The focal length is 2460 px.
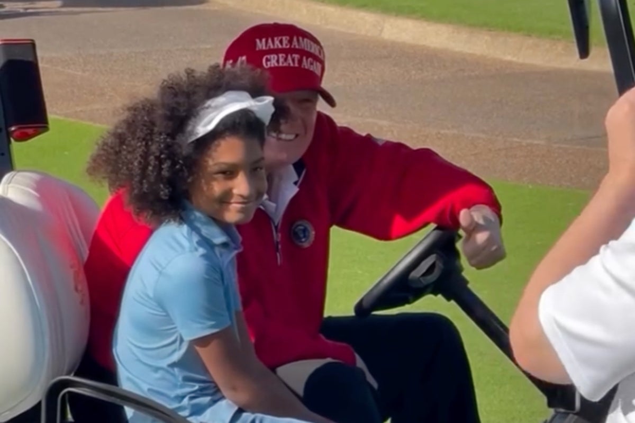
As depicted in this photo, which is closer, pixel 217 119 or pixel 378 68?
pixel 217 119

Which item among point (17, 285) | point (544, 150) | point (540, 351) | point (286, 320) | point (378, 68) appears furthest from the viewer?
point (378, 68)

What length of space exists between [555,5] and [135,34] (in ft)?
25.4

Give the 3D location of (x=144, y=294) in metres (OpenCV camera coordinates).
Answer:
(-0.31, 0.15, 4.38)

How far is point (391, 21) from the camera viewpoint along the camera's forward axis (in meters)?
24.0

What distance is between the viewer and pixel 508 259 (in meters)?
10.2

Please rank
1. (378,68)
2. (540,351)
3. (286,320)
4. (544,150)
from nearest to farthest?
(540,351)
(286,320)
(544,150)
(378,68)

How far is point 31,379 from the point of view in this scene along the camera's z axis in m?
4.26

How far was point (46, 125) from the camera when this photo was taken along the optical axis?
207 inches

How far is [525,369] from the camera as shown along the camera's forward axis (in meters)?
2.86

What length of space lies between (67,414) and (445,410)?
0.94 meters

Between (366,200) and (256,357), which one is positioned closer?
(256,357)

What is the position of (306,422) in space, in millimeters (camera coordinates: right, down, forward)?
(-19, 369, 4316)

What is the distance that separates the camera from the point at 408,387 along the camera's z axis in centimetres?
548

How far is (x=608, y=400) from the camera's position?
3.91 m

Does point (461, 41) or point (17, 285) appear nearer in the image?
point (17, 285)

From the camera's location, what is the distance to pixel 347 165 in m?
5.49

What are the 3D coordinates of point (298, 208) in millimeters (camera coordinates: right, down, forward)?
(-41, -6, 5207)

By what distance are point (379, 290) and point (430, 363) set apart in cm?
30

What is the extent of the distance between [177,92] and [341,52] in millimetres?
17638

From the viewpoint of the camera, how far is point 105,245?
15.8 feet

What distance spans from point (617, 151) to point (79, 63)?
1586cm

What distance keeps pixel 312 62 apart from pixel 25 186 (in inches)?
25.9
